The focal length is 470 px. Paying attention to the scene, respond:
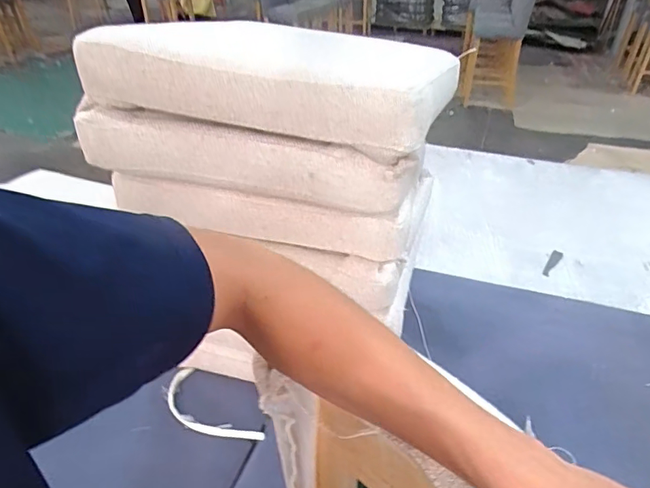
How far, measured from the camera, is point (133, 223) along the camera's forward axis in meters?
0.29

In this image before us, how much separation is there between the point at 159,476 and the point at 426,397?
0.63 metres

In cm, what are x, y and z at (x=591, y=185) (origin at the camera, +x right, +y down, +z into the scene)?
(106.3, -22.8, 187.4)

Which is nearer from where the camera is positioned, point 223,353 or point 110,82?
point 110,82

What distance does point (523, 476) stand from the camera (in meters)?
0.24

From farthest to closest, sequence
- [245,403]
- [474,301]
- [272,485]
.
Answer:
[474,301]
[245,403]
[272,485]

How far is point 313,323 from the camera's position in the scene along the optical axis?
29.5 centimetres

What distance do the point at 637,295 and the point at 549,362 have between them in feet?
2.06

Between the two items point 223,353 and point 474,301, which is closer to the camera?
point 223,353

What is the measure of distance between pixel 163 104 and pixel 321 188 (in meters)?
0.22

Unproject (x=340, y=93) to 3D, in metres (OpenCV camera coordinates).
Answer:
(0.017, -0.156, 0.524)

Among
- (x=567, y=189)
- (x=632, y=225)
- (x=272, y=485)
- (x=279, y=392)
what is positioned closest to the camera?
(x=279, y=392)

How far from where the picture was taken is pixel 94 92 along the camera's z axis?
25.31 inches

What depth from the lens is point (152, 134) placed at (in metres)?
0.64

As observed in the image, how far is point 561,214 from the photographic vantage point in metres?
1.69

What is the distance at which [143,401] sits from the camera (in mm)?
816

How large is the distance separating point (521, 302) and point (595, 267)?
53.3 cm

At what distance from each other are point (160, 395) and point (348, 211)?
1.596 feet

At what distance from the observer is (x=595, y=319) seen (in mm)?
1041

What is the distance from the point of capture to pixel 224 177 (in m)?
0.64

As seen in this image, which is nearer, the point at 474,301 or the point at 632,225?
the point at 474,301

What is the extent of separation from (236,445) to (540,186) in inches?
62.26

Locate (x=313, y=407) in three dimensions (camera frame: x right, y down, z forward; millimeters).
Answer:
(-9, 126, 351)
